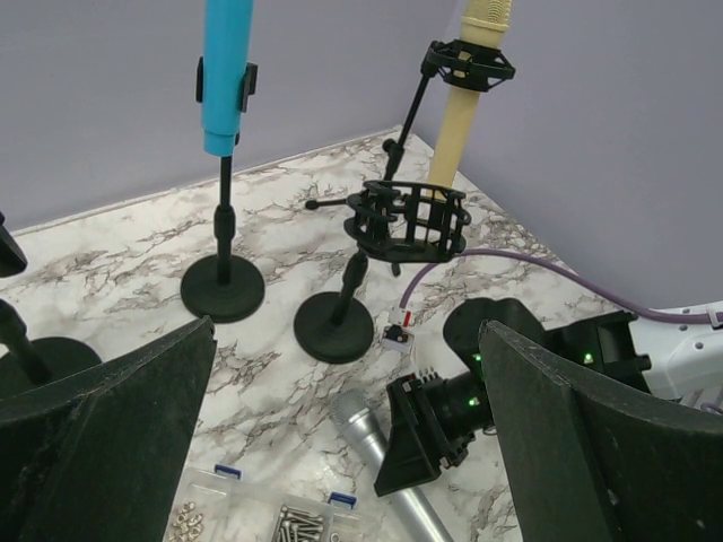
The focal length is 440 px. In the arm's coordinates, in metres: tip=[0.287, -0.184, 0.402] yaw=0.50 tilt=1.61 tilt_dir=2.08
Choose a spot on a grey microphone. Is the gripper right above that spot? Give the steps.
Grey microphone: pixel (353, 417)
Going straight down, the gripper lands: below the picture
Gap right in the picture ≈ 0.079 m
Gap up in the picture ≈ 0.128 m
Picture right, in the arm's axes = (cos(yaw), sin(yaw)) = (cos(0.50), sin(0.50)) = (0.878, 0.479)
Picture up, in the arm's axes = (-sin(yaw), cos(yaw)) = (-0.479, 0.878)
Move = gap right × picture right + gap up × picture up = 0.079 × (0.878, 0.479) + 0.128 × (-0.479, 0.878) = (0.008, 0.150) m
Target = tip + move = (0.287, -0.184) + (0.008, 0.150) = (0.295, -0.034) m
Length of the move = √(0.008² + 0.150²) = 0.150 m
Lined up (within 0.02 m)? 0.150 ≥ 0.02, so no
